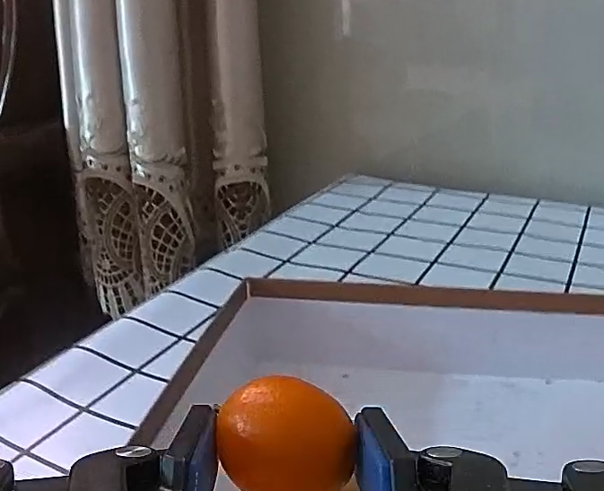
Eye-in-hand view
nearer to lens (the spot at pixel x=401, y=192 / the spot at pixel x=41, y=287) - The spot at pixel x=401, y=192
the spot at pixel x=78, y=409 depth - 305 mm
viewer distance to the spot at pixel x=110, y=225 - 675 mm
